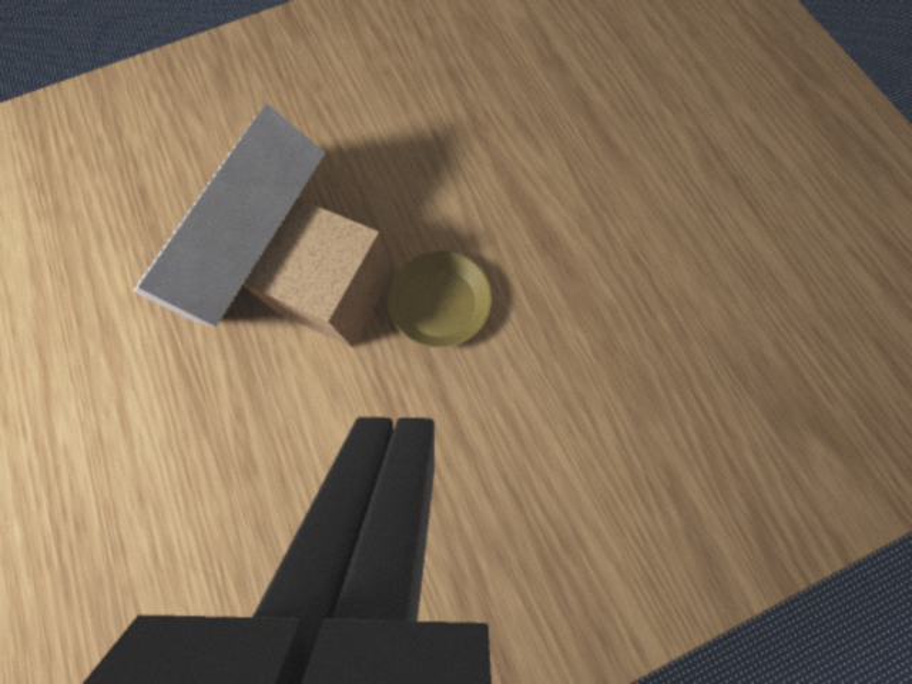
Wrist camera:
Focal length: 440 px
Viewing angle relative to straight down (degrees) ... 16°
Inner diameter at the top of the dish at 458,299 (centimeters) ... 8.6 cm
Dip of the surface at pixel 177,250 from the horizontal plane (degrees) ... 43°
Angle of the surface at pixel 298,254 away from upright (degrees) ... 90°
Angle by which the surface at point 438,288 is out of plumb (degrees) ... 90°
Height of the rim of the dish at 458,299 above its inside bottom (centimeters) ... 1.2 cm
